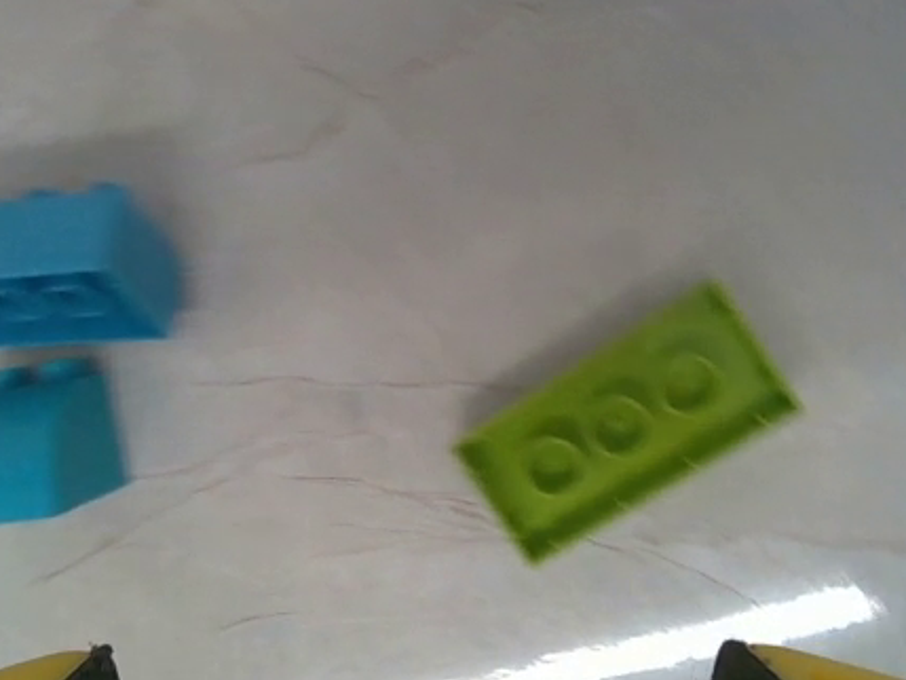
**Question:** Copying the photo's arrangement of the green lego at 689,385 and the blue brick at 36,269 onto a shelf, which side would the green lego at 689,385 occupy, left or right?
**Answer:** Right.

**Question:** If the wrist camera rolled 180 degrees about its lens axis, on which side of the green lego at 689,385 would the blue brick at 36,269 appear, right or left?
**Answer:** Right.

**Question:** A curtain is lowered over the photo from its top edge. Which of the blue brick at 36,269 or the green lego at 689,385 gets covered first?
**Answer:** The blue brick.

